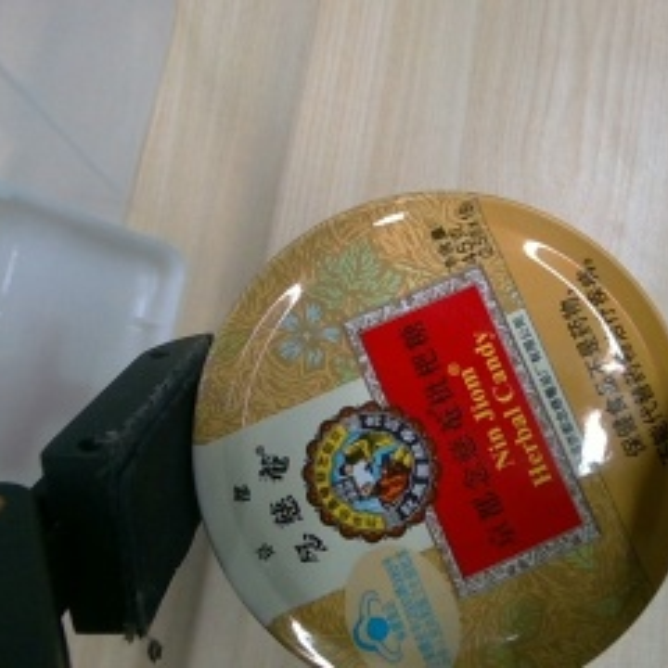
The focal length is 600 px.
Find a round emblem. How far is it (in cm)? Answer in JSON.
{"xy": [371, 468], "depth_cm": 7.8}
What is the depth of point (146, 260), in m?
0.132
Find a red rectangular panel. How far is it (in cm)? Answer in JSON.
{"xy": [474, 430], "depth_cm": 7.8}
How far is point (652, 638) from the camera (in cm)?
17.6
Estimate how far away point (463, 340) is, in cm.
7.9
